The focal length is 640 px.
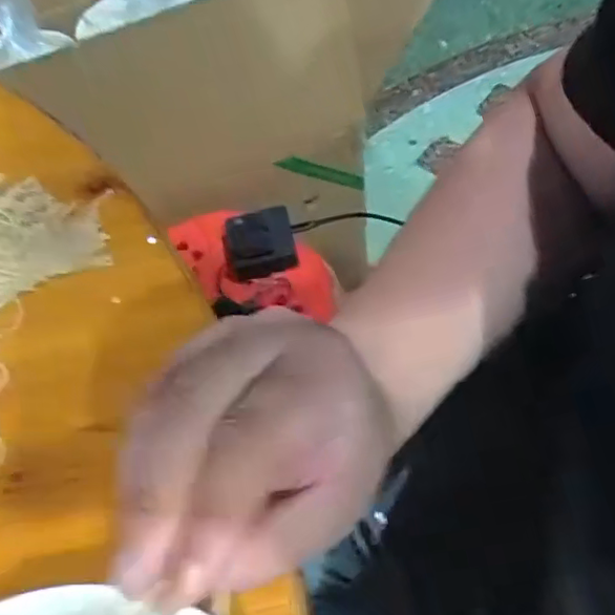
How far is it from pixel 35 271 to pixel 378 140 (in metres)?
1.104

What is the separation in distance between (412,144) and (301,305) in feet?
2.695

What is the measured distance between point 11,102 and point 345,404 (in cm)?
44.4

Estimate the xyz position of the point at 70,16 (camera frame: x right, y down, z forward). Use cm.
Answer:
(-39.2, -48.2, 105.2)

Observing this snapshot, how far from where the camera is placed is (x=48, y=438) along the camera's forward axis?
0.390m

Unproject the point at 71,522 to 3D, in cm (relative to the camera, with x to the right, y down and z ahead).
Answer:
(-13.4, 12.2, 36.3)

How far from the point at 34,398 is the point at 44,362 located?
0.024 m

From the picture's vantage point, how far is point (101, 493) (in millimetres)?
371

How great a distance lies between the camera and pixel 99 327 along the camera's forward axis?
1.377 feet

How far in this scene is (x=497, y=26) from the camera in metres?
1.597

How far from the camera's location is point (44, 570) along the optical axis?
0.348 m

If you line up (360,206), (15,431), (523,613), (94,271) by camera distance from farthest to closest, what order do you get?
(360,206) > (94,271) > (15,431) > (523,613)

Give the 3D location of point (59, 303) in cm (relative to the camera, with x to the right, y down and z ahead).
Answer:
(-16.7, -0.2, 42.8)

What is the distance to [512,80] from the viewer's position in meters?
1.530

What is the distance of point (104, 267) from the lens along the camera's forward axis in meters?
0.439

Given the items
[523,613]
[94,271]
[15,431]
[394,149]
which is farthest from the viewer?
[394,149]

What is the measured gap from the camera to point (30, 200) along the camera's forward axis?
46.0 centimetres

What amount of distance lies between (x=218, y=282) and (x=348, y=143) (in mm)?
330

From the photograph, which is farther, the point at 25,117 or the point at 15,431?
the point at 25,117

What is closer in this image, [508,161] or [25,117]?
[508,161]

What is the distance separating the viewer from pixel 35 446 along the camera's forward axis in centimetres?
38.7

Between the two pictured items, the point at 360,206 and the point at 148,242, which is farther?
the point at 360,206

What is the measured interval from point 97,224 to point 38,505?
0.192 m
